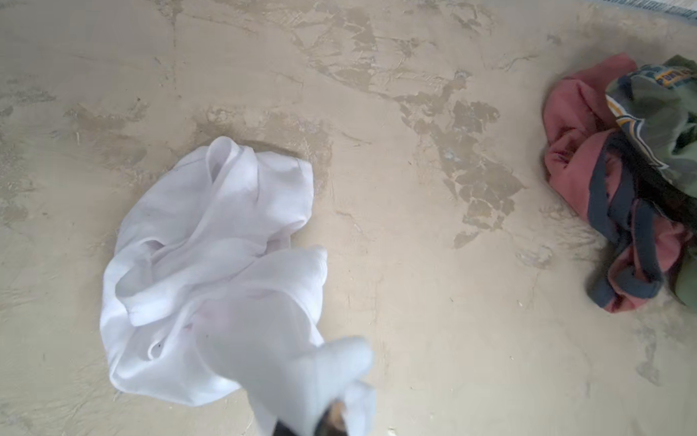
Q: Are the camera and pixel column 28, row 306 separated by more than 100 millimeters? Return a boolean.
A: true
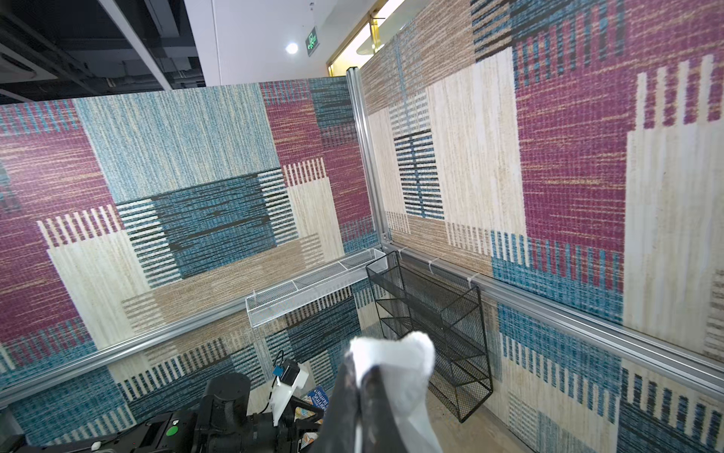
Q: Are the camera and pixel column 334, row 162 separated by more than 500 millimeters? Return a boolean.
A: true
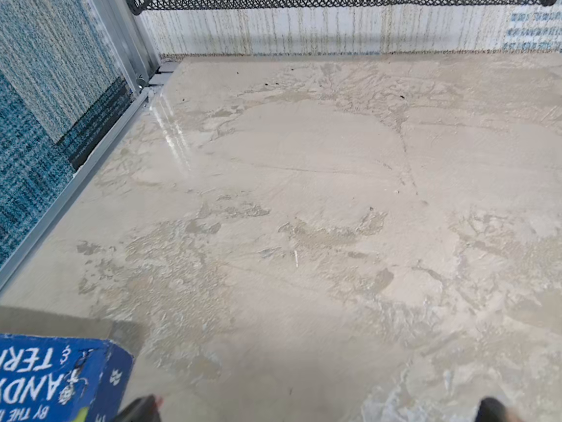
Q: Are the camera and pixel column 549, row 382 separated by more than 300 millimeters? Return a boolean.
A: false
